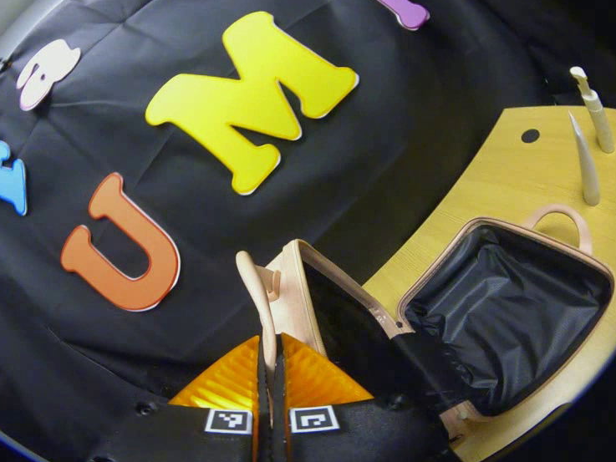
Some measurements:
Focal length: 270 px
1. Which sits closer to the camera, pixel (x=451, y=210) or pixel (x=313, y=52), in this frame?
The nearer one is pixel (x=313, y=52).
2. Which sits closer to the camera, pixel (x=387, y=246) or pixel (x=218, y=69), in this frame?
The nearer one is pixel (x=218, y=69).
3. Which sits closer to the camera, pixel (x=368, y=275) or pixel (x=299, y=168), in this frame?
The nearer one is pixel (x=299, y=168).
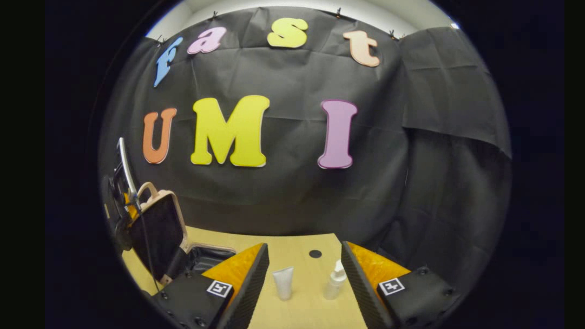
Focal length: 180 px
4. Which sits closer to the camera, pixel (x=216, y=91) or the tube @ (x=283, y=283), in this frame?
The nearer one is the tube @ (x=283, y=283).
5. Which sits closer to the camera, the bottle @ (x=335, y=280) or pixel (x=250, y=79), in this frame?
The nearer one is the bottle @ (x=335, y=280).
